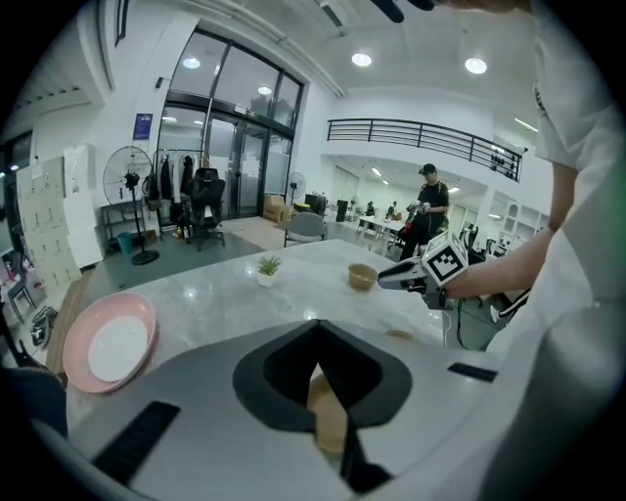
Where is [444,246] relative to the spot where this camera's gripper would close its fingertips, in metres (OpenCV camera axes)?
(0.219, -0.059, 0.101)

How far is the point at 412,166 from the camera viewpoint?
3.350m

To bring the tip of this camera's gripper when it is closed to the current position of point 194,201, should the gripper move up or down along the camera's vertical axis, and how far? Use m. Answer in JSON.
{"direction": "up", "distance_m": 0.697}

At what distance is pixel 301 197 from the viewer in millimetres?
4416

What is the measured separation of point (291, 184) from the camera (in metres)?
4.093

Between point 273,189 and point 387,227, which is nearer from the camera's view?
point 387,227

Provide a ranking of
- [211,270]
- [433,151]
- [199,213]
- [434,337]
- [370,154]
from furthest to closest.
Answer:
[370,154], [433,151], [199,213], [211,270], [434,337]

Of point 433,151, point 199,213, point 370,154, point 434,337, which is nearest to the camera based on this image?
point 434,337

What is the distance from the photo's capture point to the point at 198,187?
1513mm

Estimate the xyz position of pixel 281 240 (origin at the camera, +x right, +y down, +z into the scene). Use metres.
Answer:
(-0.639, -0.172, 2.711)

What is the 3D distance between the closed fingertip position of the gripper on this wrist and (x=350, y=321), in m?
0.282

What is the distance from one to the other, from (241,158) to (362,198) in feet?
14.036

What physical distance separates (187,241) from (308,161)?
156.04 inches

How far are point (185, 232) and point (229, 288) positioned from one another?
258.7 cm

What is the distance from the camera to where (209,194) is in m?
1.675

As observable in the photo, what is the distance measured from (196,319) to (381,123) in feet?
17.732

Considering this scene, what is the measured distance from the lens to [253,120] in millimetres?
2748

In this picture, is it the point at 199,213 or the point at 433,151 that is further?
the point at 433,151

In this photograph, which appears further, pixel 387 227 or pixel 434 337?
pixel 387 227

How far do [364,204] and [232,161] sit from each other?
4.523m

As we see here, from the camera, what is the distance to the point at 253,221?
11.503ft

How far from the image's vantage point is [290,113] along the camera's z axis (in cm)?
350.2

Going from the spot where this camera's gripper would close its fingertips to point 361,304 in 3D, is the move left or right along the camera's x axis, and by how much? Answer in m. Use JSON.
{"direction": "right", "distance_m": 0.127}

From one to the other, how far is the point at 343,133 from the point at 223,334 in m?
5.583

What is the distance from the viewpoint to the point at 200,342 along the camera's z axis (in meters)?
0.213

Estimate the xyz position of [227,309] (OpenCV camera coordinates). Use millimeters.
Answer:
(-208, 143, 305)

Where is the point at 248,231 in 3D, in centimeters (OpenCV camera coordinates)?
(-136.1, -36.9, 286.2)
